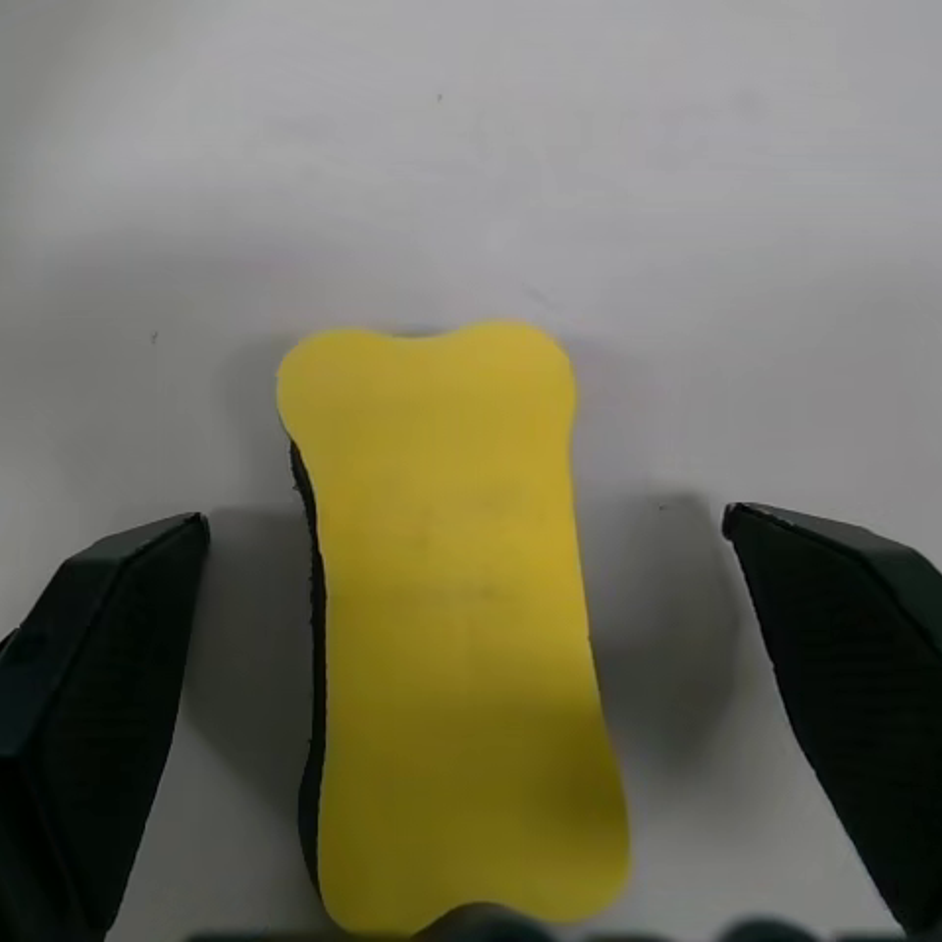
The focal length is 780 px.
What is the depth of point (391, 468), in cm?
9.2
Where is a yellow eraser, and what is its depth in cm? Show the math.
Position in the image: (471, 789)
Opposite edges: (431, 338), (475, 902)
Size in the image = sqrt((475 - 431)^2 + (902 - 338)^2) = 566 px
True size ≈ 6.4 cm
Distance = focal length * true size / size in the image = 780 * 6.4 / 566 = 8.8 cm
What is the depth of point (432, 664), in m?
0.09
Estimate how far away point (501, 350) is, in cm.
9.9
